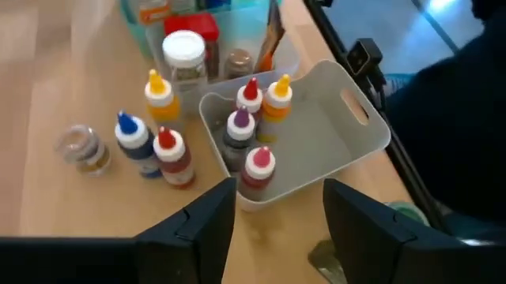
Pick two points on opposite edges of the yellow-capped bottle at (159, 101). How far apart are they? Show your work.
Actual span ~ 3.2 cm
Edges: (147, 104), (178, 98)
Apparent span = sqrt((178 - 147)**2 + (104 - 98)**2) = 32 px
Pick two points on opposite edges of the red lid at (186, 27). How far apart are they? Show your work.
Actual span ~ 6.6 cm
Edges: (164, 27), (217, 27)
Apparent span = 217 - 164 = 53 px
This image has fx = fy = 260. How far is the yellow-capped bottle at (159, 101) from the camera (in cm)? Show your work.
Distance from the camera = focal length * actual span / apparent span = 260 * 3.2 / 32 = 26.0 cm
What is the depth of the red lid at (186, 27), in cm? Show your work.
Distance from the camera = focal length * actual span / apparent span = 260 * 6.6 / 53 = 32.4 cm
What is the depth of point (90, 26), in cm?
41.5
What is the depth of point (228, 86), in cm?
31.8
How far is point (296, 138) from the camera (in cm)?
36.7
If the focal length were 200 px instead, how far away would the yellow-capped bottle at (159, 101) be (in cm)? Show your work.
Distance from the camera = focal length * actual span / apparent span = 200 * 3.2 / 32 = 20.0 cm
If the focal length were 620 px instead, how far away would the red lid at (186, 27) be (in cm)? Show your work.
Distance from the camera = focal length * actual span / apparent span = 620 * 6.6 / 53 = 77.2 cm
